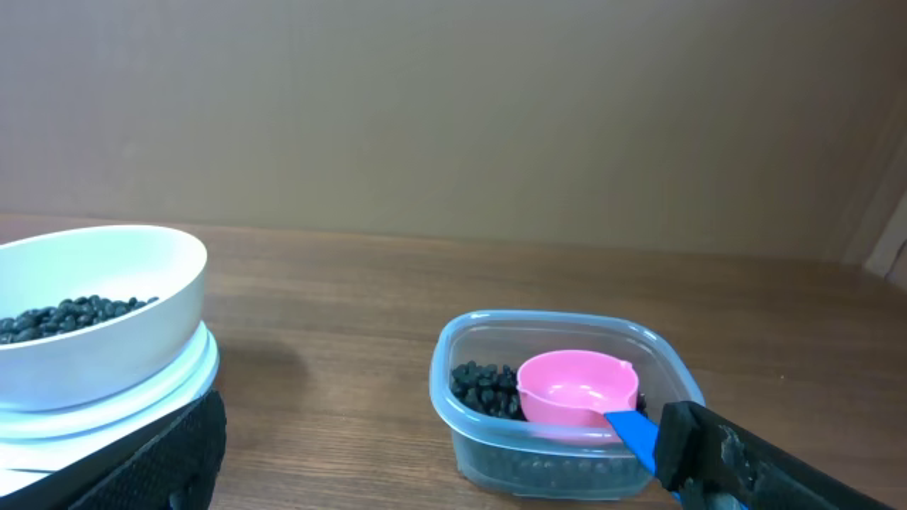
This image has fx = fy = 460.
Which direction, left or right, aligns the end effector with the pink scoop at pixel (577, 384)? right
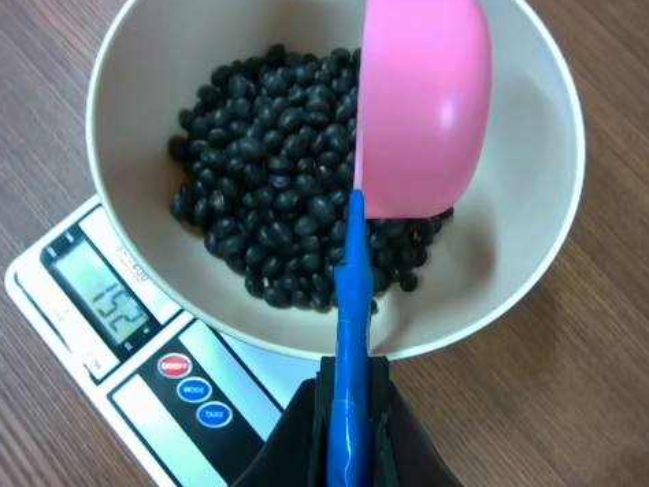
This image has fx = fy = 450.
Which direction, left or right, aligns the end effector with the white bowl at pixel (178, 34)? left
